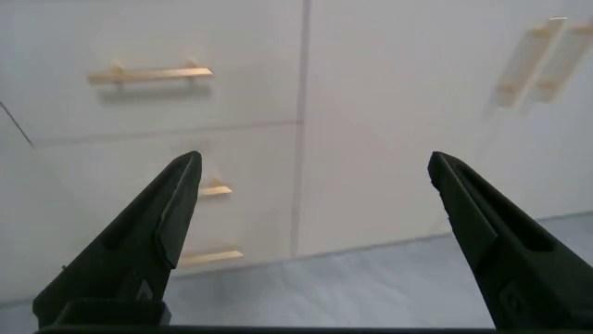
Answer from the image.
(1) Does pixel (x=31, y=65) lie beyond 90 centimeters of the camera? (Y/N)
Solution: N.
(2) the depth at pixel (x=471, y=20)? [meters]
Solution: Its depth is about 0.446 meters.
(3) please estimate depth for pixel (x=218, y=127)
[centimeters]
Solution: Roughly 48.2 centimeters from the viewpoint.
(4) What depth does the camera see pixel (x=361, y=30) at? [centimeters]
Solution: It's 42.4 centimeters away.
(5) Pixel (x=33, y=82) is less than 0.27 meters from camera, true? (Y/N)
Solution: N.
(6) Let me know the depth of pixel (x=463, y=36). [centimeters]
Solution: Somewhere near 46.2 centimeters.
